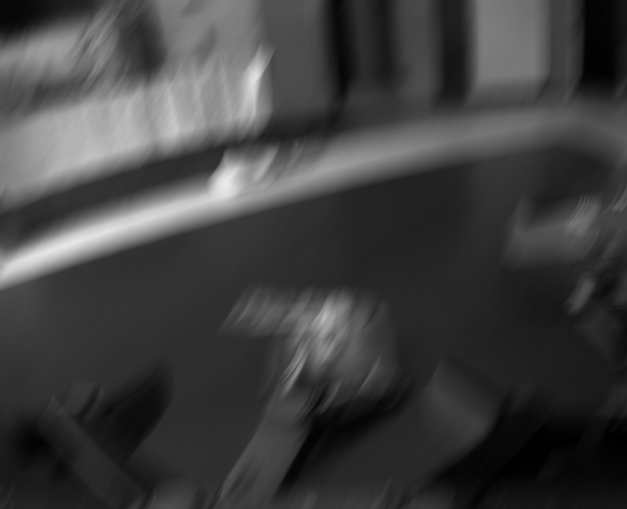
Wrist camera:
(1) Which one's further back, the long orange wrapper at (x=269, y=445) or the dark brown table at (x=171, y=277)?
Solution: the dark brown table
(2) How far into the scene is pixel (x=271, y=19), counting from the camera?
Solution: 6.5 ft
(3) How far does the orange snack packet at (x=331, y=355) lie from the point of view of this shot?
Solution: 0.8 ft
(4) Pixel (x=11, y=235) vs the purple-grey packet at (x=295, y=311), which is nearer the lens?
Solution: the purple-grey packet at (x=295, y=311)
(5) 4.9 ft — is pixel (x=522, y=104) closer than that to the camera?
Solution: no
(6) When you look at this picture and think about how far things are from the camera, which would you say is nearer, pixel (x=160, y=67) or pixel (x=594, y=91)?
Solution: pixel (x=160, y=67)
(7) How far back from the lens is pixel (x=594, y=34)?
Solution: 11.2 ft
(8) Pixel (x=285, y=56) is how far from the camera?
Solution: 6.9 ft
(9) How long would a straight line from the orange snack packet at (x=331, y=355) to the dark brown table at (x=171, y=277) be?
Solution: 0.6 ft
